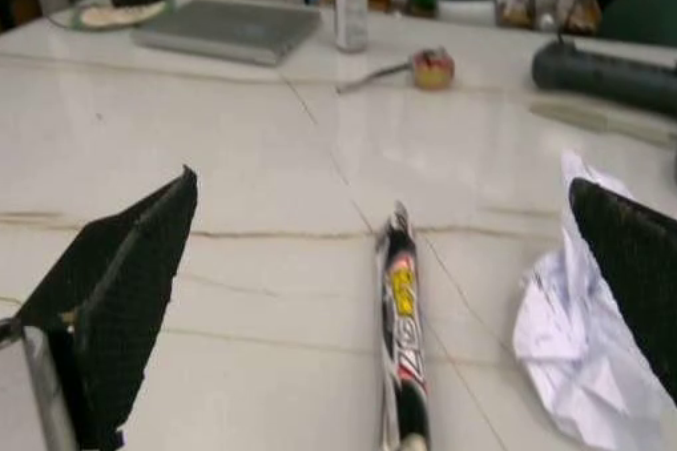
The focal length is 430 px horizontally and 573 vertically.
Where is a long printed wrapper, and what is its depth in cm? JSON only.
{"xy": [402, 337], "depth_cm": 29.7}
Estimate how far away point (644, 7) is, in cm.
101.5
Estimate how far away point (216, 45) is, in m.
0.73
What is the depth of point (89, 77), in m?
0.71
